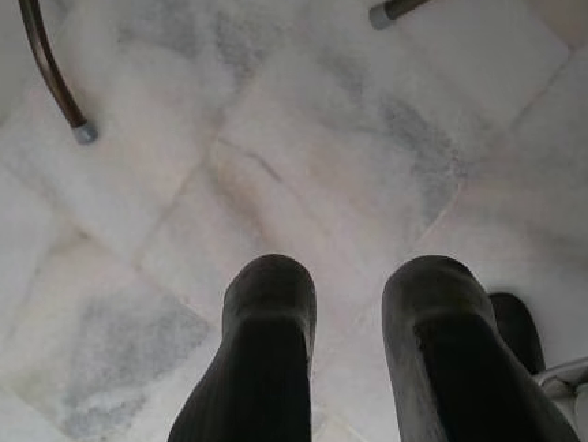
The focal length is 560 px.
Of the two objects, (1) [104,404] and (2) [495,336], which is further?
(1) [104,404]

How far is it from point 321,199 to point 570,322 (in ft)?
0.941

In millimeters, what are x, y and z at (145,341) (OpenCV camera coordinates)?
(-175, 142, 652)

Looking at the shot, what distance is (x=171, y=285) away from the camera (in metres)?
0.647

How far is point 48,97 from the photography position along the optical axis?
688 mm

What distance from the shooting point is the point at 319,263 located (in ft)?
1.997

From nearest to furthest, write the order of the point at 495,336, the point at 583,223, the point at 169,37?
the point at 495,336 → the point at 583,223 → the point at 169,37

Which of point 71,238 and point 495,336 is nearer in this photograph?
point 495,336

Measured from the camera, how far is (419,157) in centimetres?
59.0

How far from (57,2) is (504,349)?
0.744 meters

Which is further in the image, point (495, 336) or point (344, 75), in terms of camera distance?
point (344, 75)

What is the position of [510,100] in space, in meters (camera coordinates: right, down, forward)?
(0.222, -0.123, 0.573)

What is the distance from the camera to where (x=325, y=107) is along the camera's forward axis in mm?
614

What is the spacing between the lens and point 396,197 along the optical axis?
1.948 feet

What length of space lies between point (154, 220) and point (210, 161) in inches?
3.76

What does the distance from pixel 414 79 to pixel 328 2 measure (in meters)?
0.127

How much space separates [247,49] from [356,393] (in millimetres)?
398

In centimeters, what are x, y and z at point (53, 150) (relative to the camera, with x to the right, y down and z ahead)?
(-29.0, -8.4, 68.6)

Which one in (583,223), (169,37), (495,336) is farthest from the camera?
(169,37)

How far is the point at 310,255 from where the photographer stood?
24.06 inches

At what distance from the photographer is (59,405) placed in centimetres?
67.6

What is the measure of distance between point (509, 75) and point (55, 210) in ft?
1.771

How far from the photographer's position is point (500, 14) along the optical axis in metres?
0.577
